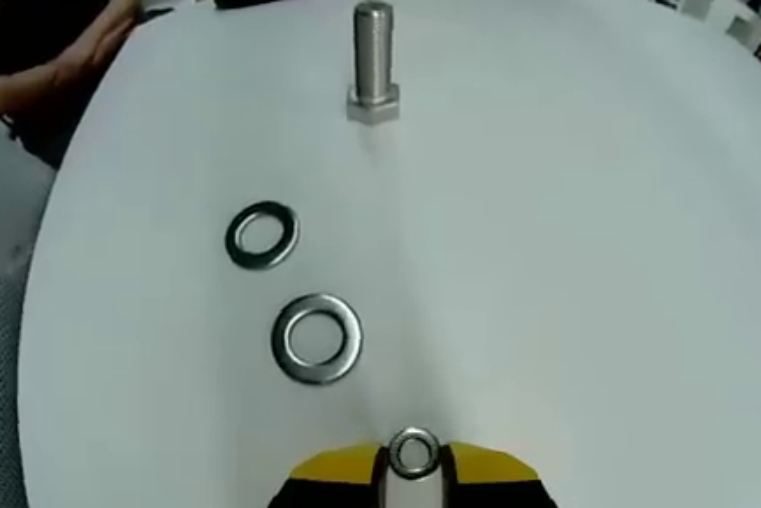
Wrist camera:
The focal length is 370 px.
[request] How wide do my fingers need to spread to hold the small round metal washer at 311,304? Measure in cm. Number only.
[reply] 3.7
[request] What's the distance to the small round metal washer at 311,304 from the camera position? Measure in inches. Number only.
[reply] 5.9
